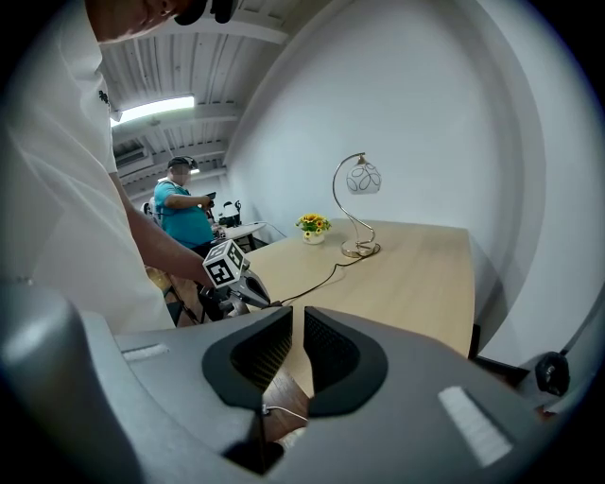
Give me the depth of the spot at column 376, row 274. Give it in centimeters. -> 42.4 centimeters
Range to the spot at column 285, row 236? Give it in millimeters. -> 2285 millimeters
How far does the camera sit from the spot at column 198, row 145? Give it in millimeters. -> 2782 millimeters
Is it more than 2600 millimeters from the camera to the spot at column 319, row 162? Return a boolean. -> False
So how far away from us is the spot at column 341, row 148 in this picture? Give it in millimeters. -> 986 millimeters
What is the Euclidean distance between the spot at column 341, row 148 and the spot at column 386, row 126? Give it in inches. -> 15.0 inches
